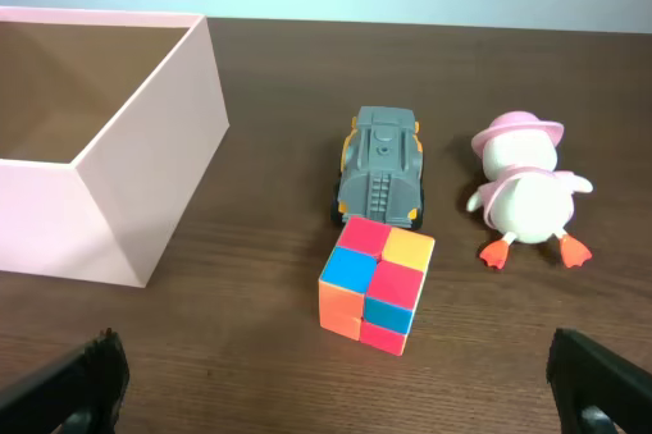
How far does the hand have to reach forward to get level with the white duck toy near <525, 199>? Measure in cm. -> 17.4cm
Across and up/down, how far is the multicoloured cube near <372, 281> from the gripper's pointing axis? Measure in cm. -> 2.2cm to the right / 5.2cm down
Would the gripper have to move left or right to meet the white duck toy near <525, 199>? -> right
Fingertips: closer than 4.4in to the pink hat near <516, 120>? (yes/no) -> no
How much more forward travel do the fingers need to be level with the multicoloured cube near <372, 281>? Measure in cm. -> 10.3cm
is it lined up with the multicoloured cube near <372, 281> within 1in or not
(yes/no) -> no
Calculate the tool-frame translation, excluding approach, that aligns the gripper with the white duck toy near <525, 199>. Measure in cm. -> 12.8cm to the right / 3.8cm down
